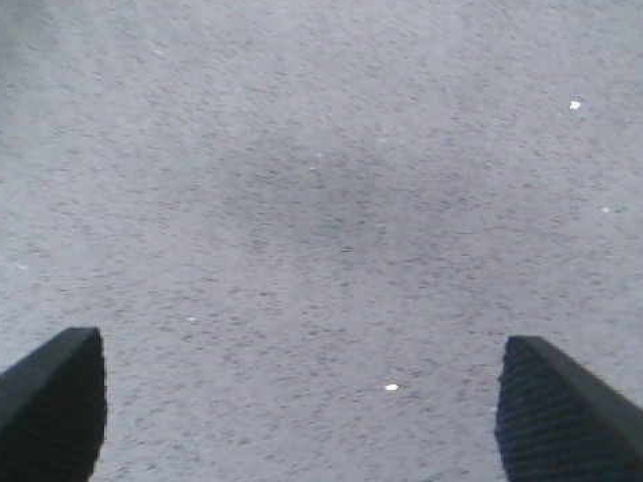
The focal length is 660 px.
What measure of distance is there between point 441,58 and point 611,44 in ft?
0.388

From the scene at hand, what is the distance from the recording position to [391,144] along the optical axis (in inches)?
17.92

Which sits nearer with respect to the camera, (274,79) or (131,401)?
(131,401)

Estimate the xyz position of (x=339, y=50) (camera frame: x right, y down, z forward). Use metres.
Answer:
(0.013, -0.139, 0.484)

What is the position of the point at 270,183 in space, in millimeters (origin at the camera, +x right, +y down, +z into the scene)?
(-35, -39, 448)

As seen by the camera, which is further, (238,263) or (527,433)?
(238,263)

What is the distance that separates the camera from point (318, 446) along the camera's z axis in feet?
1.262

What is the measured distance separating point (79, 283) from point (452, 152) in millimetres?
259

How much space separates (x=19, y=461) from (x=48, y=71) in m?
0.440

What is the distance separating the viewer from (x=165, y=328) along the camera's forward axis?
0.413 metres

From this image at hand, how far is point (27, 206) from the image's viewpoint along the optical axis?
17.17 inches

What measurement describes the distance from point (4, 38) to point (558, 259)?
413mm

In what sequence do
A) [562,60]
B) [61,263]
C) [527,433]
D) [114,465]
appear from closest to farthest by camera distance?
1. [527,433]
2. [114,465]
3. [61,263]
4. [562,60]

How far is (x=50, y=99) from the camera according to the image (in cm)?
46.2

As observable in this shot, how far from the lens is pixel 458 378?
39.6 cm

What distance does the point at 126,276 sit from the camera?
42.5cm

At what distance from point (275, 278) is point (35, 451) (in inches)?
13.11

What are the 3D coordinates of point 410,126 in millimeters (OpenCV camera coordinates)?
(62, -79, 459)

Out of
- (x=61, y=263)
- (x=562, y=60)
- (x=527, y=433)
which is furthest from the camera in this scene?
(x=562, y=60)

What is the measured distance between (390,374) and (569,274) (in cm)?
12.8

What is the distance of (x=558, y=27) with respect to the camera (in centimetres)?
48.2

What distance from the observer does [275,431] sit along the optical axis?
0.388 m

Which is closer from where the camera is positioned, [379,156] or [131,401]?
[131,401]
